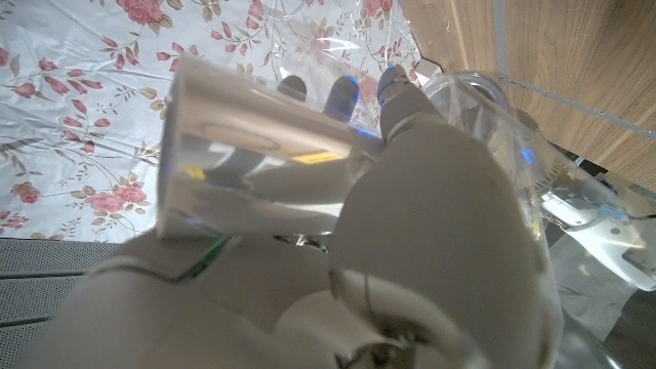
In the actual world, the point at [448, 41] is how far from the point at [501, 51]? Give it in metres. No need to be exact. 0.14
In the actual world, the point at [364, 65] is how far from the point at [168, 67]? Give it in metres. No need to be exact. 0.46
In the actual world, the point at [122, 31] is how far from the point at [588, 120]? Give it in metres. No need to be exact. 0.88
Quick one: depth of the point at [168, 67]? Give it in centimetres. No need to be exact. 43
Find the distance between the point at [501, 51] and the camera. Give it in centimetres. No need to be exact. 48
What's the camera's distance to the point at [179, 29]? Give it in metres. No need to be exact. 0.41
